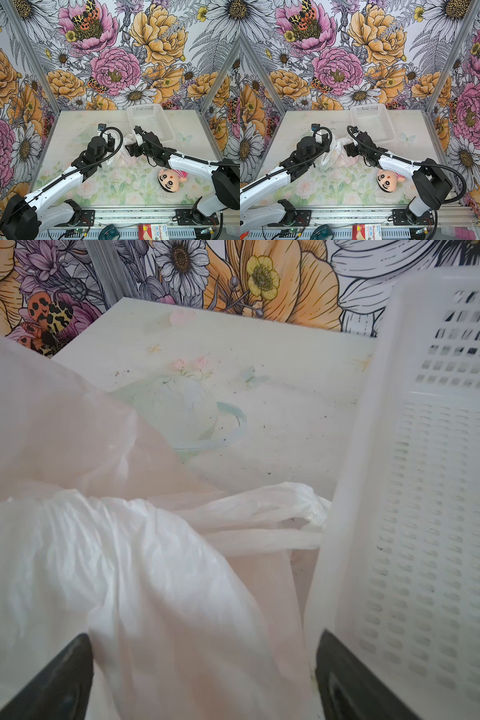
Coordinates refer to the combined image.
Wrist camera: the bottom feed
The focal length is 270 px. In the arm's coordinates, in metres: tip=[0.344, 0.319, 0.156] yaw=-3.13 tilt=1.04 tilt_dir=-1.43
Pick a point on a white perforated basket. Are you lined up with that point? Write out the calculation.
White perforated basket: pixel (368, 449)
Spot straight below the gripper: (238, 663)
Error right in the image ≈ 0.099 m
Error up in the image ≈ 0.105 m
Image right, in the arm's axes = (cos(yaw), sin(yaw)) = (cos(-3.13), sin(-3.13)) = (-1.000, -0.012)
Image up, in the arm's axes = (-sin(yaw), cos(yaw)) = (0.012, -1.000)
Move = error right × image right + error up × image up = 0.099 × (-1.000, -0.012) + 0.105 × (0.012, -1.000) = (-0.098, -0.106) m
New position = tip + move = (0.344, 0.319) + (-0.098, -0.106) = (0.246, 0.213) m
Length of the move = √((-0.098)² + (-0.106)²) = 0.144 m
Lined up (within 0.02 m)? 0.144 ≥ 0.02, so no
